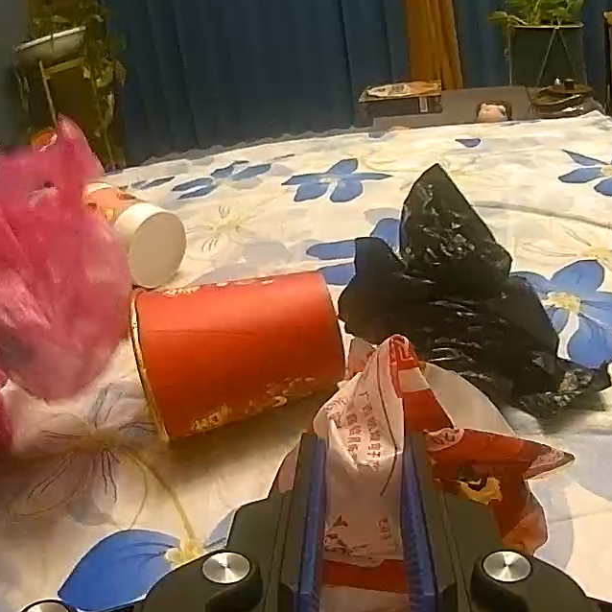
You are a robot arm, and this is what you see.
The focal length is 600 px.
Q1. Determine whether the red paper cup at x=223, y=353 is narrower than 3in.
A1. yes

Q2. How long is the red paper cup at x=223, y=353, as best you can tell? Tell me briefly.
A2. 3.2in, roughly.

